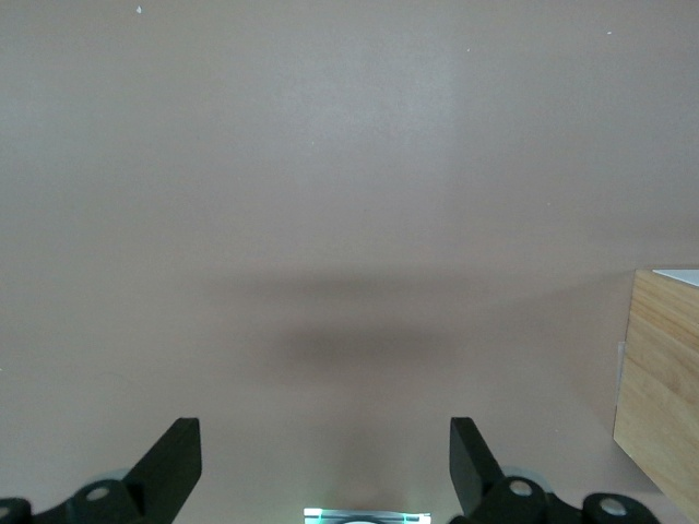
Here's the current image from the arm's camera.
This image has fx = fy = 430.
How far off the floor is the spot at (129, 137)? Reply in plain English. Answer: It's 0 millimetres up.
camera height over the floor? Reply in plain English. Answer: The camera is at 557 millimetres.
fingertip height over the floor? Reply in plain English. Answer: The tips are 412 millimetres up.
